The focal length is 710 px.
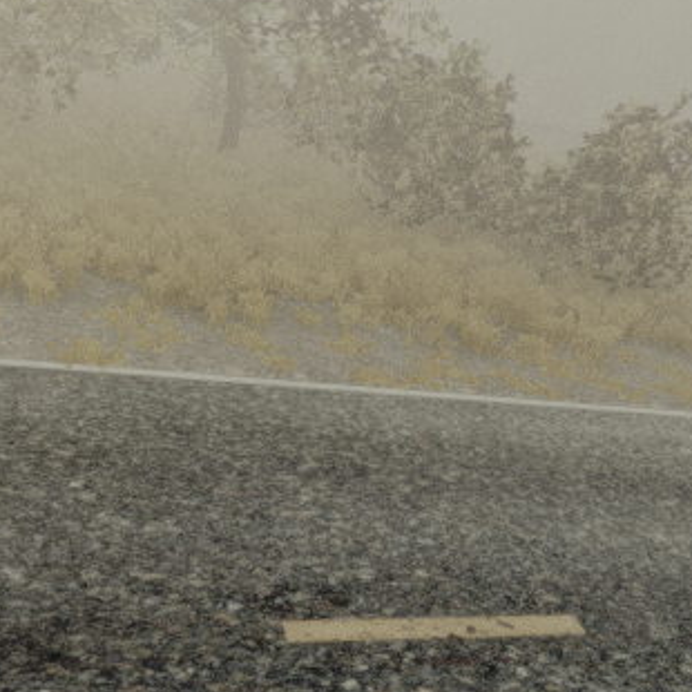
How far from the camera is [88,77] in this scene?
84.4 feet

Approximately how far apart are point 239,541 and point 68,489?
1342 millimetres

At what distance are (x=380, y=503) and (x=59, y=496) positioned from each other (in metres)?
2.59

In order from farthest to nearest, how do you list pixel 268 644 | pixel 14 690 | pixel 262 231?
1. pixel 262 231
2. pixel 268 644
3. pixel 14 690

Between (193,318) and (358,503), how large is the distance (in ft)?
14.0

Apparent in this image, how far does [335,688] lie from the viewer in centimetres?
405

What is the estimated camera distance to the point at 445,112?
52.5 feet

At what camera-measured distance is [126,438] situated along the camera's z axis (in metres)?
5.90

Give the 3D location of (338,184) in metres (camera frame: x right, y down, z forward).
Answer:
(-0.29, -3.98, 18.59)

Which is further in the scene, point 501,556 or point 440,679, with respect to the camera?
point 501,556

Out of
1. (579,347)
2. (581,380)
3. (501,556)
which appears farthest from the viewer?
(579,347)

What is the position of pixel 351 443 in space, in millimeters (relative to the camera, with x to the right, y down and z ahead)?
(30, 956, 6834)

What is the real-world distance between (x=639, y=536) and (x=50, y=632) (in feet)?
16.6

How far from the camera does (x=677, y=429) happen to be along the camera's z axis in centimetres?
927

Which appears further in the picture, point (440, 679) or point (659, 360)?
point (659, 360)

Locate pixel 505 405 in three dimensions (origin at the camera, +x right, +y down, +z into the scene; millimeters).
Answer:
(1844, 745, 8711)

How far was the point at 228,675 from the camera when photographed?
3913 millimetres

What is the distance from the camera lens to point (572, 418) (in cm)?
880

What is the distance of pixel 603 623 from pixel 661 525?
74.7 inches

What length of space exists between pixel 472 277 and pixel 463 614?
915cm

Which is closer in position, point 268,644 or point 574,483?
point 268,644

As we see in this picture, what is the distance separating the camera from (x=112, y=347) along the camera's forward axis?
25.9 feet

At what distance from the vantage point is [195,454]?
19.5 feet
